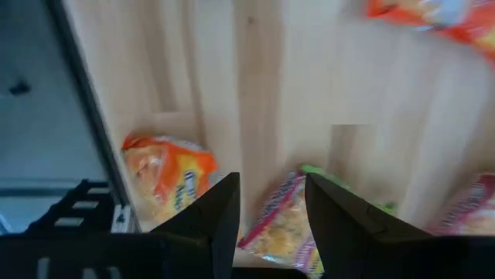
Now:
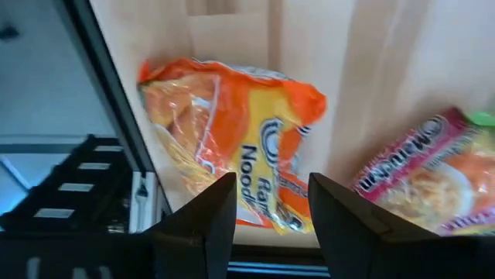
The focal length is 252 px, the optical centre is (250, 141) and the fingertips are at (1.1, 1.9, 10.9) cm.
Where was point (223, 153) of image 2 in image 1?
[166, 190]
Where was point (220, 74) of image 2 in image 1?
[165, 146]
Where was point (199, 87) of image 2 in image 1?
[154, 153]
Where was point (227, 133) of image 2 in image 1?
[168, 178]
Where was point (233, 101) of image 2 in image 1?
[172, 160]
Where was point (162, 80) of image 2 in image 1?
[136, 147]
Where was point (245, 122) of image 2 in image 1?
[177, 172]
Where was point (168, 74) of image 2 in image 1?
[139, 144]
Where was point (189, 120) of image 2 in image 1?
[148, 171]
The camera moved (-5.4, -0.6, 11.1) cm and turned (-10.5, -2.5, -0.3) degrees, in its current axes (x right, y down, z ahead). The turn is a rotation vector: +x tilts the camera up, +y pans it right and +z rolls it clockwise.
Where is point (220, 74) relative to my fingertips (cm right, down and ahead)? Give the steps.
In image 1: (165, 146)
Lens distortion: small
Without the rotation = (165, 146) rotated by (10.5, 2.5, 0.3) degrees = (176, 99)
Disparity in x = 176 - 220 = -44 px
Pixels from centre = 176 - 250 = -74 px
Depth = (focal length * move right - pixels from centre * move ahead) / disparity = (252 * (-5.4) - (-74) * 11.1) / (-44) = (-1360.8 - (-821.4)) / (-44) = -539.4 / (-44) = 12.3 cm
Right of the camera = (x - centre x) * depth / focal length = (220 - 250) * 12.3 / 252 = -1.5 cm
Down from the camera = (y - centre y) * depth / focal length = (74 - 141) * 12.3 / 252 = -3.3 cm
Offset = (right, down, depth) - fingertips = (-1.5, -3.3, 12.3) - (1.1, 1.9, 10.9) = (-2.6, -5.2, 1.4) cm
Would the fingertips close on that exact spot? no
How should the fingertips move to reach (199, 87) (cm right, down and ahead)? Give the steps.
In image 1: (154, 153)
Lens distortion: small
Without the rotation = (154, 153) rotated by (10.5, 2.5, 0.3) degrees = (166, 106)
Disparity in x = 166 - 199 = -33 px
Pixels from centre = 166 - 250 = -84 px
Depth = (focal length * move right - pixels from centre * move ahead) / disparity = (252 * (-5.4) - (-84) * 11.1) / (-33) = (-1360.8 - (-932.4)) / (-33) = -428.4 / (-33) = 13.0 cm
Right of the camera = (x - centre x) * depth / focal length = (199 - 250) * 13.0 / 252 = -2.6 cm
Down from the camera = (y - centre y) * depth / focal length = (87 - 141) * 13.0 / 252 = -2.8 cm
Offset = (right, down, depth) - fingertips = (-2.6, -2.8, 13.0) - (1.1, 1.9, 10.9) = (-3.7, -4.7, 2.1) cm
Would the fingertips close on that exact spot? no
